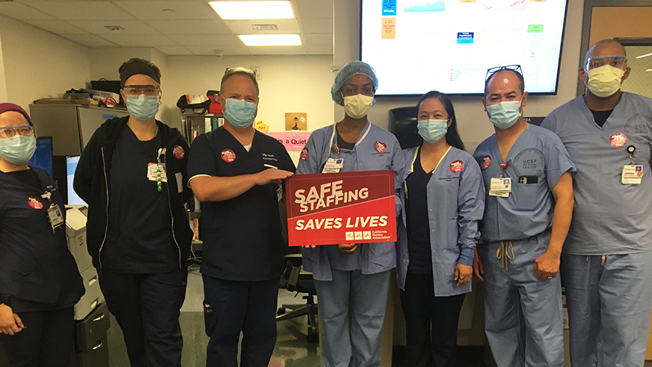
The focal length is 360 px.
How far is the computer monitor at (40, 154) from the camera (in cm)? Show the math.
Endpoints: (50, 136), (49, 175)
Physical span ≈ 28.5 cm
Span in the image = √((50 - 49)² + (175 - 136)²) = 39 px
Depth = focal length × physical span / span in the image = 360 × 28.5 / 39 = 263.1 cm
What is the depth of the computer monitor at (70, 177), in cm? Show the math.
Endpoints: (75, 156), (77, 204)
Physical span ≈ 38.0 cm
Span in the image = √((77 - 75)² + (204 - 156)²) = 48 px
Depth = focal length × physical span / span in the image = 360 × 38.0 / 48 = 285.0 cm
